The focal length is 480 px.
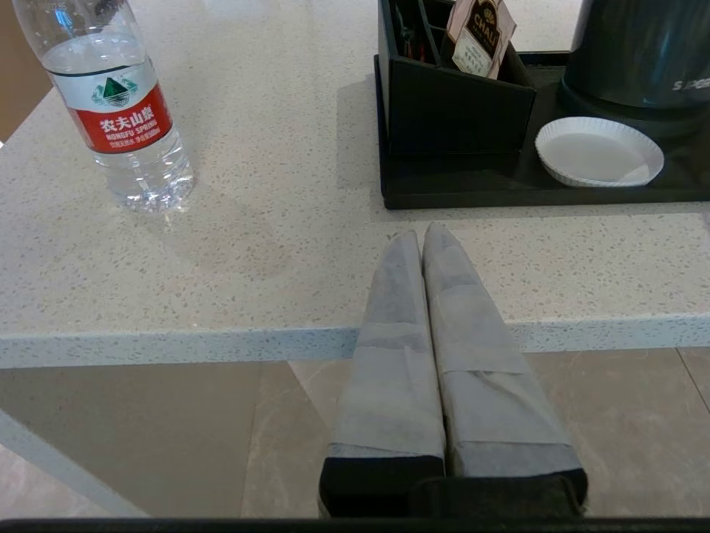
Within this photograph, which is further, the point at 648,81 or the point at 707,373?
the point at 707,373

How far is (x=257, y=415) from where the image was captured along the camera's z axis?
4.021 ft

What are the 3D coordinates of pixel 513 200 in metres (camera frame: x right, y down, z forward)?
(0.123, -0.052, 0.365)

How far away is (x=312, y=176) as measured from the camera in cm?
40.9

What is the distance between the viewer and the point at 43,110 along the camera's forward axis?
0.50 m

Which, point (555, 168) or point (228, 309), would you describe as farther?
point (555, 168)

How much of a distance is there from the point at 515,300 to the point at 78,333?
11.31 inches

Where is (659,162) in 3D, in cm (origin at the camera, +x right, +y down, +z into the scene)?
(25.1, -8.6, 37.9)

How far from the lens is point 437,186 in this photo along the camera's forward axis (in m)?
0.39

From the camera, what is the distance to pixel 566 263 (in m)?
0.33

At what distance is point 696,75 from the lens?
389 mm

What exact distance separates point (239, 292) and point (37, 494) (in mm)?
1162

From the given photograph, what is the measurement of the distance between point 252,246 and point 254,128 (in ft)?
0.52

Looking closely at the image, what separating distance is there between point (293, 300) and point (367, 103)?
0.26 m

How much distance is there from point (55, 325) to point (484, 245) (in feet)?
0.98

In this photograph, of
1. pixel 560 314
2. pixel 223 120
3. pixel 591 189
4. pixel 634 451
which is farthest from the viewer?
pixel 634 451

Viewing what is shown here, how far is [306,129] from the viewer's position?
457 millimetres

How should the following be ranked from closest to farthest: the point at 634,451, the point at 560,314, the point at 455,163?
the point at 560,314
the point at 455,163
the point at 634,451

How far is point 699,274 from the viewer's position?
323 millimetres

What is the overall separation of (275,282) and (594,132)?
0.32 m

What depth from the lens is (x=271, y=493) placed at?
1108 millimetres

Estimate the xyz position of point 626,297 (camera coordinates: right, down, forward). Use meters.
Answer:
(0.184, 0.021, 0.312)

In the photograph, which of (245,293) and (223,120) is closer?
(245,293)
